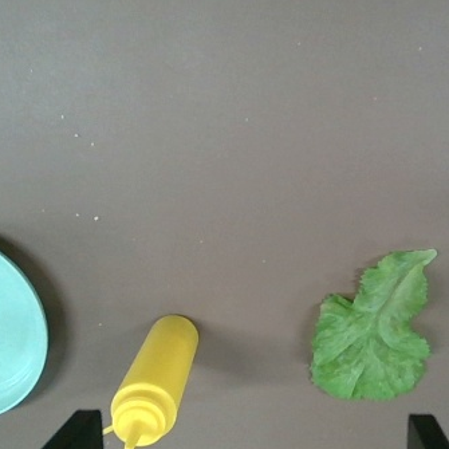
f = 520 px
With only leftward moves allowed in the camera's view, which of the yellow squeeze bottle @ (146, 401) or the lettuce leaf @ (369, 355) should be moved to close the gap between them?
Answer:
the lettuce leaf
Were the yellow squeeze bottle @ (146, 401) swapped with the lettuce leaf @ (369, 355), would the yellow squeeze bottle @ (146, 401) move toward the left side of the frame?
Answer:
no
